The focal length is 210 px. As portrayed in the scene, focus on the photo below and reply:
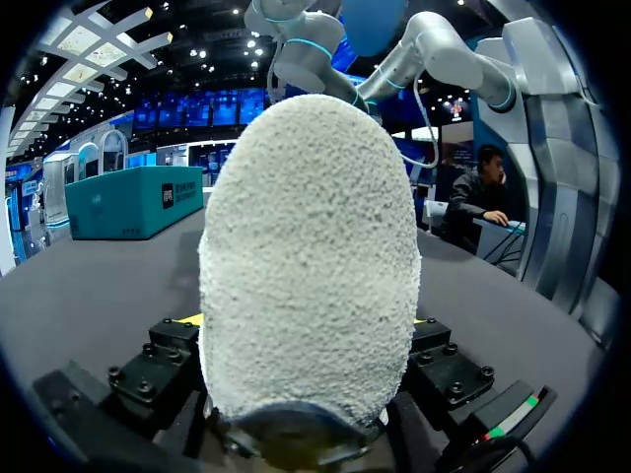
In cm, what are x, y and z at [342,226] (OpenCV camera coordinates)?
(0.8, -0.2, 4.8)

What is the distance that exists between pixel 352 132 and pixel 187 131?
19.356ft

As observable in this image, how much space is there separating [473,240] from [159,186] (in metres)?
1.57

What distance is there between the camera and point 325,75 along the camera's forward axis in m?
0.31

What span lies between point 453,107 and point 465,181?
4212 millimetres

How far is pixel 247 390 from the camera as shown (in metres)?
0.04

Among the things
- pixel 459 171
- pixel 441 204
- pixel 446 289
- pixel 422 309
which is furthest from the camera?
pixel 459 171

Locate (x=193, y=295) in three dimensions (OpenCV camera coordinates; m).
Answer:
(-0.113, 0.058, 0.177)

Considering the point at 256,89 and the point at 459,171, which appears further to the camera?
the point at 256,89

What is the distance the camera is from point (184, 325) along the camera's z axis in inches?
2.71

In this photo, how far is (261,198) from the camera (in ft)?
0.16

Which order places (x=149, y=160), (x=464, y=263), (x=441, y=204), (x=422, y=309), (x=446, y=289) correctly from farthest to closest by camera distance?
(x=149, y=160), (x=441, y=204), (x=464, y=263), (x=446, y=289), (x=422, y=309)

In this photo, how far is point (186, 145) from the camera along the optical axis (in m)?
4.32

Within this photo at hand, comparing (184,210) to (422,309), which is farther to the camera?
(184,210)

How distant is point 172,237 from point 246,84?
19.065 feet

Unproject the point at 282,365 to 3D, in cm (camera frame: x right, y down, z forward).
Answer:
(-0.6, 3.1, 4.4)

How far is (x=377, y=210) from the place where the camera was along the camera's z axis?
1.98 inches

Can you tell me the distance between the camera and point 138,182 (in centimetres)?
27.5

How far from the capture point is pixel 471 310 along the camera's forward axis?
0.15 metres

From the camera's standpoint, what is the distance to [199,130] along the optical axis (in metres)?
4.35

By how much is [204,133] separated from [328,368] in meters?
5.78

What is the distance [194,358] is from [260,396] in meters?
0.04

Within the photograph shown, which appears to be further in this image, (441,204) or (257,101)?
(257,101)
